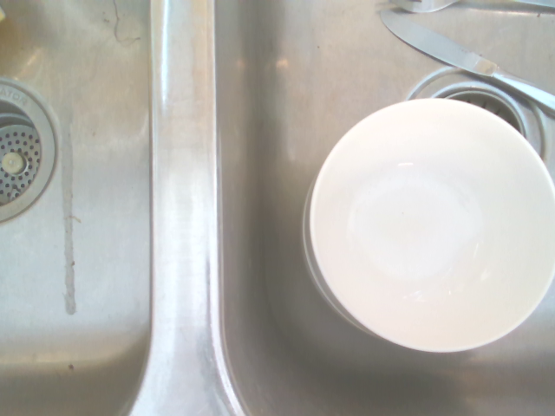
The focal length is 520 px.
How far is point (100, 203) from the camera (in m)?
0.41
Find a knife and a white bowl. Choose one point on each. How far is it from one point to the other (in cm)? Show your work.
Knife: pixel (468, 60), depth: about 41.7 cm
White bowl: pixel (432, 223), depth: about 35.0 cm
Offset in the image plane: about 13.5 cm
Depth offset = 41.7 - 35.0 = 6.7 cm
Distance = sqrt(offset in the image plane^2 + depth offset^2) = sqrt(13.5^2 + 6.7^2) = 15.1 cm
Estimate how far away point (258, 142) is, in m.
0.41
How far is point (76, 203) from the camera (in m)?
0.41
